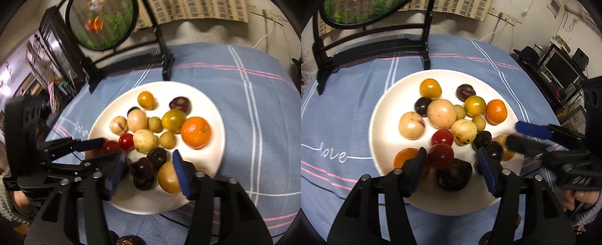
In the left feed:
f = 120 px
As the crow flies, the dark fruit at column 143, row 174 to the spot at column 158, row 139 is 7.1 centimeters.
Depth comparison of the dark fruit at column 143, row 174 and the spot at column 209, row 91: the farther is the spot at column 209, row 91.
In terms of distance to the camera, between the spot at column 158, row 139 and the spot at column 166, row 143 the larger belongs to the spot at column 158, row 139.
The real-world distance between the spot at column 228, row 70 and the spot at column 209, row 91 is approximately 10.0 centimeters.
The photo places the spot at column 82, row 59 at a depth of 38.8 centimeters.
